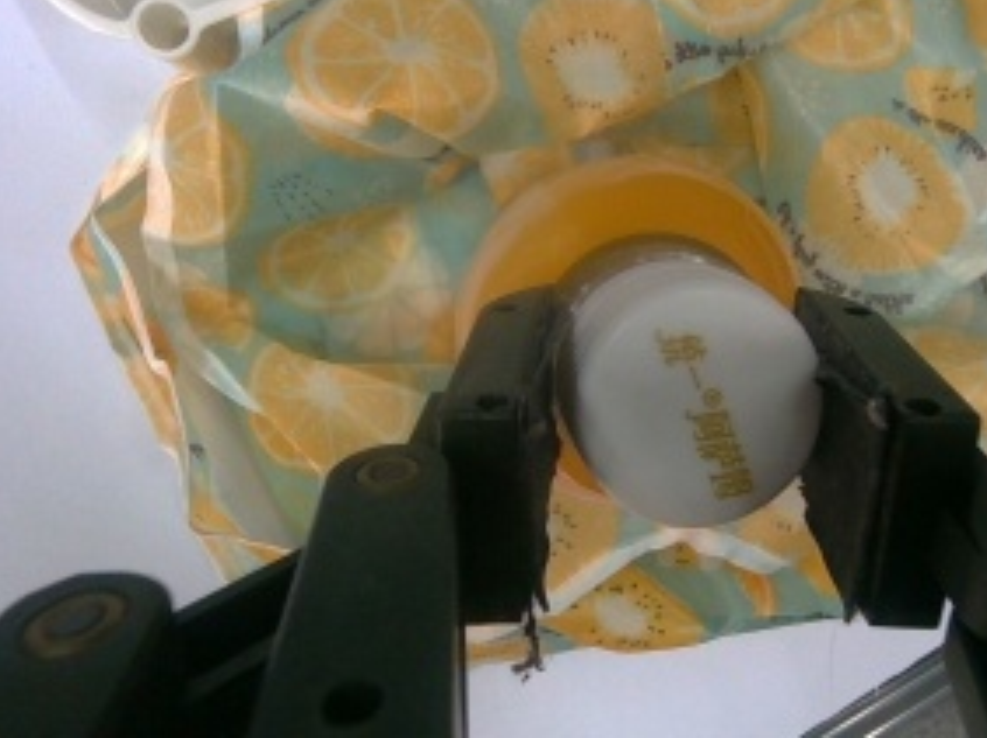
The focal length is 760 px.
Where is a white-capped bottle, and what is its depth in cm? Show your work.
Pixel: (694, 407)
Edges: (561, 386), (817, 386)
Size in pixels = 817 - 561 = 256 px
True size ≈ 3.1 cm
Depth = focal length × true size / size in pixels = 760 × 3.1 / 256 = 9.2 cm
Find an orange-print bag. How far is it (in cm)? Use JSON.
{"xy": [908, 162], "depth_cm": 22.0}
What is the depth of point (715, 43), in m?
0.21
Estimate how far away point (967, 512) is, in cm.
7.7
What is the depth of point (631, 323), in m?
0.09
